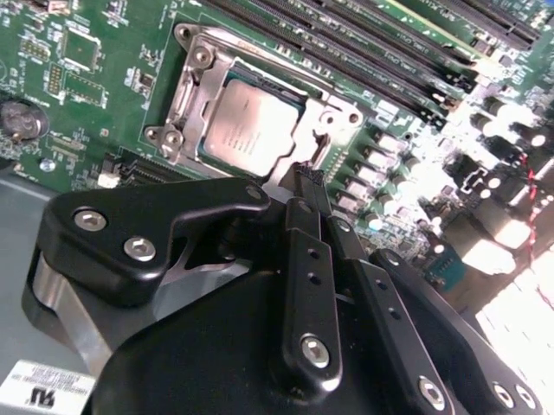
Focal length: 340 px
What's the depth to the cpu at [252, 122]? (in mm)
Estimated at 175 millimeters.
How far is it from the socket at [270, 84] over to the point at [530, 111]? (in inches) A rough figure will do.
Estimated: 5 inches.
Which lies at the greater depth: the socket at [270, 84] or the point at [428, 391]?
The socket at [270, 84].
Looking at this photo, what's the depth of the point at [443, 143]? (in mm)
About 186 millimeters from the camera.
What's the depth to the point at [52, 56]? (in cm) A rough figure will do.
Around 17 centimeters.
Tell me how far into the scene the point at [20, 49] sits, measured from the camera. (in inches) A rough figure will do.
7 inches or so.
